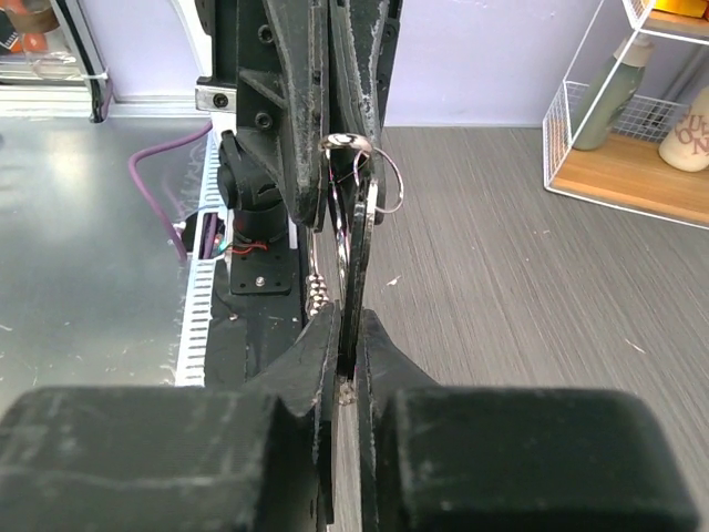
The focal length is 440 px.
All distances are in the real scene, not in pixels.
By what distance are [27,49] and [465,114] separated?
0.766 m

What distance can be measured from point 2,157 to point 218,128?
38.1 cm

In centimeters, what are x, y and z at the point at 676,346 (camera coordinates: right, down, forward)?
(37.7, 9.5, 50.5)

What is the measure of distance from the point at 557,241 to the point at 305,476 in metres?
0.606

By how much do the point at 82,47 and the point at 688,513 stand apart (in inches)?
30.90

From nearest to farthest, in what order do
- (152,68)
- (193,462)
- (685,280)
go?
(193,462) → (685,280) → (152,68)

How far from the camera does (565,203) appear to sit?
643 mm

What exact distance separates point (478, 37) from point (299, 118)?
696 millimetres

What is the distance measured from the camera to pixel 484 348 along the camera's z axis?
0.481m

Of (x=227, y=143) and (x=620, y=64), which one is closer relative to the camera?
(x=227, y=143)

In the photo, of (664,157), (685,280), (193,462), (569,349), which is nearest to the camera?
(193,462)

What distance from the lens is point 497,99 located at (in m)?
0.778

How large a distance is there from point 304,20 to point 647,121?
2.688 ft

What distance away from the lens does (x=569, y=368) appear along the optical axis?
475 mm

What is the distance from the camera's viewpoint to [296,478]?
2.33 inches

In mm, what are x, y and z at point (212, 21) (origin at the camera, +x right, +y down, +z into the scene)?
(-55, -94, 165)

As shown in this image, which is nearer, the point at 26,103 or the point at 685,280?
the point at 685,280

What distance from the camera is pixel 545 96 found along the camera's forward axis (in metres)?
0.779

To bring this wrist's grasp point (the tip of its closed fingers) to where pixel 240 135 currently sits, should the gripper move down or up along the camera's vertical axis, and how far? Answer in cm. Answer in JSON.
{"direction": "up", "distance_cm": 6.8}

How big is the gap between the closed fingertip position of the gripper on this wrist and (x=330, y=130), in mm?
62

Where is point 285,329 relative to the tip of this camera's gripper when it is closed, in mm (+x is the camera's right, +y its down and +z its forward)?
(-74, 52, 322)

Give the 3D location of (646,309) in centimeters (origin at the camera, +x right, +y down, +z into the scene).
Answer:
(36.1, 5.5, 53.4)

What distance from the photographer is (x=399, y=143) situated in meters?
0.698

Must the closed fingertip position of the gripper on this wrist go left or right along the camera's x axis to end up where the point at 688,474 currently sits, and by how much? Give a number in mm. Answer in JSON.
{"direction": "right", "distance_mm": 27}

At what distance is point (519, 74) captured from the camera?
0.745 meters

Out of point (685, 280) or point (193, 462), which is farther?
point (685, 280)

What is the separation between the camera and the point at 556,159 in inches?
26.12
